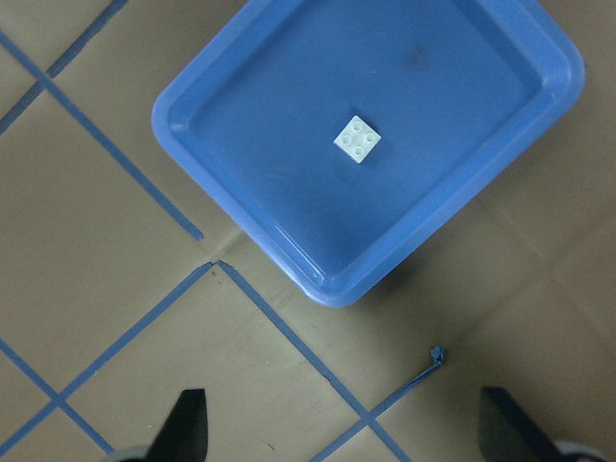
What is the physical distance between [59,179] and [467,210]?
413 mm

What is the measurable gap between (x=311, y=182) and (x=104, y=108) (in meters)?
0.22

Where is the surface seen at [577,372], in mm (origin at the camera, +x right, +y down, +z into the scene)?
(283, 148, 473)

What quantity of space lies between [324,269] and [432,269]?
11.1 centimetres

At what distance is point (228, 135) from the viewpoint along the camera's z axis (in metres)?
0.44

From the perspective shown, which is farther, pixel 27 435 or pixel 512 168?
pixel 27 435

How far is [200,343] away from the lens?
0.47 meters

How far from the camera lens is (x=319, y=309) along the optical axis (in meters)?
0.47

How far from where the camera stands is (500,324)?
0.47 metres

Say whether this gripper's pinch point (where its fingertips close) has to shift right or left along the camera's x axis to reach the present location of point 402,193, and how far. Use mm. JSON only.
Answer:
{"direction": "right", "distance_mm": 80}

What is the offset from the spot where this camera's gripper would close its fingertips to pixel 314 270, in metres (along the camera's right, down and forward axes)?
(-0.009, -0.019, 0.290)

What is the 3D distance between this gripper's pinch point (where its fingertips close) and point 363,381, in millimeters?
337

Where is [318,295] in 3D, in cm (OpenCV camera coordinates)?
(0.7, 6.1, 43.1)

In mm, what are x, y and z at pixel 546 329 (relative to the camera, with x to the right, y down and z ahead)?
(247, 101, 467)

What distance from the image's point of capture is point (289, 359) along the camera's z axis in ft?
1.56

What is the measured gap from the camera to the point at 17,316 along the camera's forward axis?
0.47 meters

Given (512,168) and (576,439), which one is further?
(576,439)

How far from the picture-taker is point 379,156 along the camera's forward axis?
0.44 meters

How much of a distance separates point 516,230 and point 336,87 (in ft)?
0.76

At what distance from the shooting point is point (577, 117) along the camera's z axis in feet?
1.43

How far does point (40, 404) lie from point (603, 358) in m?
0.61

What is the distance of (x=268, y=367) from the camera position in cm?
47.7

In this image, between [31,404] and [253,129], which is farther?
[31,404]

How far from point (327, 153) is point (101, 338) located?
0.31 metres

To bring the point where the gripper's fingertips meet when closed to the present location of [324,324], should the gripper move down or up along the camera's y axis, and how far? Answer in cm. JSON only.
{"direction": "down", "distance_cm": 3.9}
